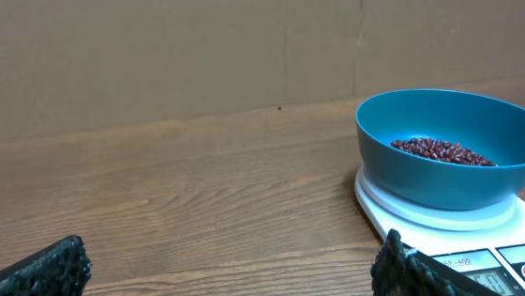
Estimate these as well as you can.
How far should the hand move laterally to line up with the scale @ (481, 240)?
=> right by 0.218 m
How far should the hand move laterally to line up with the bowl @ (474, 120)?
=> right by 0.269 m
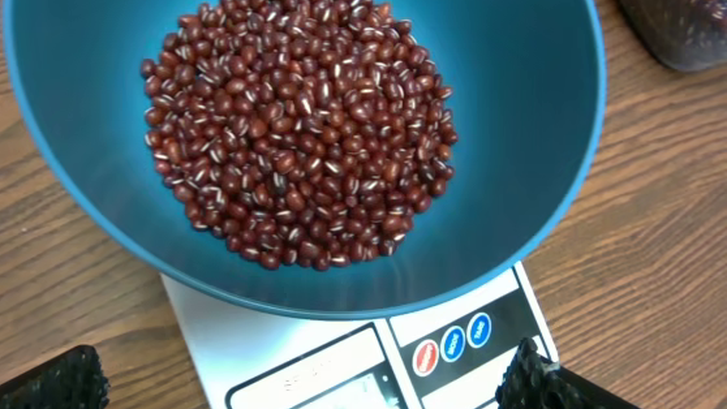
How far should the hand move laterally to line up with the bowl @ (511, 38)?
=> right by 0.074 m
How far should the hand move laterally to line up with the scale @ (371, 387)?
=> right by 0.026 m
